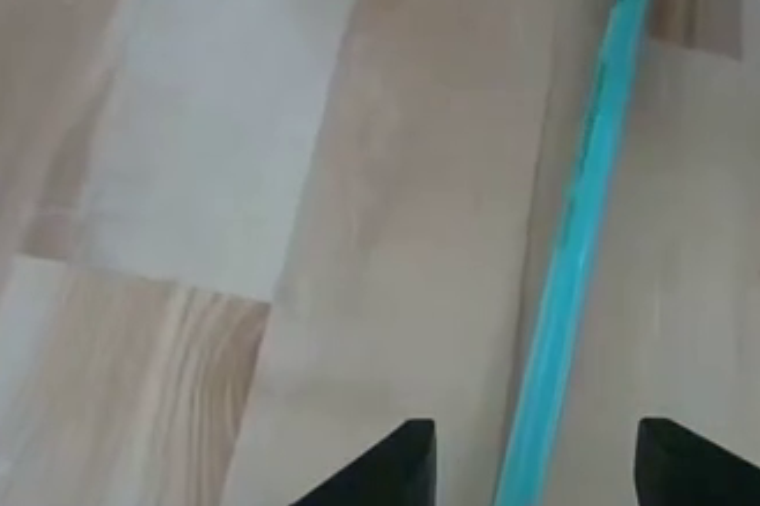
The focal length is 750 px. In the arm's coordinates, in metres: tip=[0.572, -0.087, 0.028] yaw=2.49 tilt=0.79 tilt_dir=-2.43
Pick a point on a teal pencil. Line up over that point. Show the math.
Teal pencil: pixel (580, 204)
Going straight down, the gripper lands at: (506, 488)
Error right in the image ≈ 0.016 m
Error up in the image ≈ 0.057 m
Image right, in the arm's axes = (cos(yaw), sin(yaw)) = (cos(2.49), sin(2.49)) = (-0.795, 0.606)
Image up, in the arm's axes = (-sin(yaw), cos(yaw)) = (-0.606, -0.795)
Move = error right · image right + error up · image up = 0.016 · (-0.795, 0.606) + 0.057 · (-0.606, -0.795) = (-0.047, -0.036) m
Goal = tip + move = (0.572, -0.087) + (-0.047, -0.036) = (0.525, -0.123) m
Length of the move = √((-0.047)² + (-0.036)²) = 0.059 m
Lined up before moving (within 0.02 m)? 0.059 ≥ 0.02, so no
